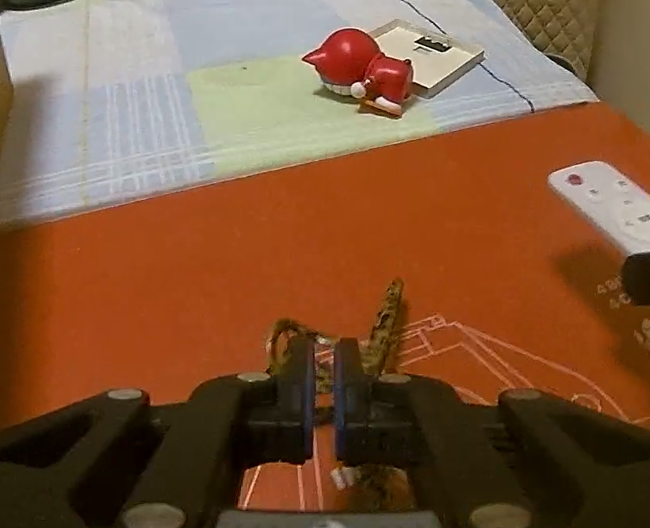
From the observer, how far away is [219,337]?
253 millimetres

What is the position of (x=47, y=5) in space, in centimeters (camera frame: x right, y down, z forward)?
(-28.6, -25.9, 51.7)

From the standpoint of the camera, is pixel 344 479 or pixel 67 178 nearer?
pixel 344 479

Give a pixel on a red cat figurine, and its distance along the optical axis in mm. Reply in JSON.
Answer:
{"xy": [364, 71], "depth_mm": 371}

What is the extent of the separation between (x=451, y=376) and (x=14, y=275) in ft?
0.708

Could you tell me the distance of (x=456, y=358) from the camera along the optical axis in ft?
0.813

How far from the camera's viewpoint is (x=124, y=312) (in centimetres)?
26.0

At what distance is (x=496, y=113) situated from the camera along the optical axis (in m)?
0.384

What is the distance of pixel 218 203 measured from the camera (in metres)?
0.316

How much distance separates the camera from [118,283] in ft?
0.893

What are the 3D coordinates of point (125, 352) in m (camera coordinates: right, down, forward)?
(-0.086, 0.039, 0.245)

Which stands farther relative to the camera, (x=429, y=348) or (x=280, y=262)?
(x=280, y=262)

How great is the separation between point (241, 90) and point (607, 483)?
0.375 m

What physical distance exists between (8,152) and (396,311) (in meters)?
0.267

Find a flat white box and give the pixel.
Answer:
(427,55)

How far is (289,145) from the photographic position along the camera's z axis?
1.160 feet

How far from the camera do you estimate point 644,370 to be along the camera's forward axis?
9.43 inches

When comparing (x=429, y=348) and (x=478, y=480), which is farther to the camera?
(x=429, y=348)

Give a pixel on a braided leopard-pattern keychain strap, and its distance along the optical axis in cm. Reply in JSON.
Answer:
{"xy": [384, 323], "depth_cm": 25.3}

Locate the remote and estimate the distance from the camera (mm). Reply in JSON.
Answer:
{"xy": [621, 202], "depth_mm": 221}

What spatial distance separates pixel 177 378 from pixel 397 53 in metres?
0.319
